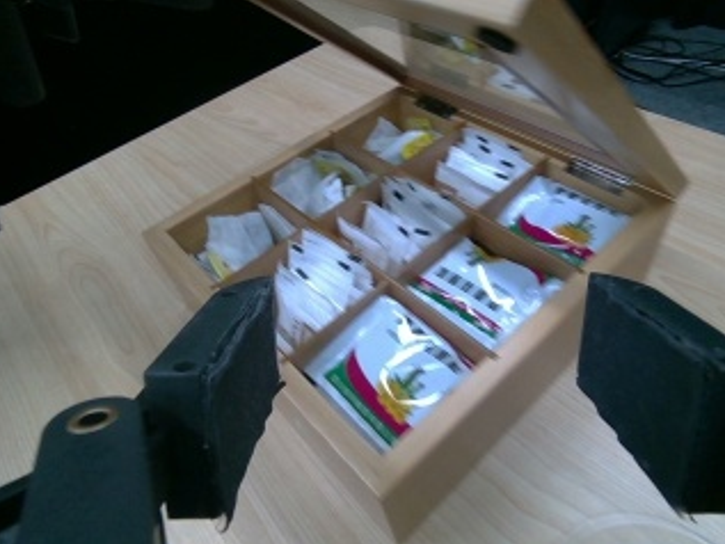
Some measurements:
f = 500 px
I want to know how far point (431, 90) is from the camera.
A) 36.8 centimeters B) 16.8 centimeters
A
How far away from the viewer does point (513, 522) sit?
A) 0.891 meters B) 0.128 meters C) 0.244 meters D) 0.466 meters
C
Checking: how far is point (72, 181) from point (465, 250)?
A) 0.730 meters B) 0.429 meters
B
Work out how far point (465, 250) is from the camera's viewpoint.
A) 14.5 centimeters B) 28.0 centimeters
B
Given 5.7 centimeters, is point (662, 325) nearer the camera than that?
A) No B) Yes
A
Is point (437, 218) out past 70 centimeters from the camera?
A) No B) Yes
A
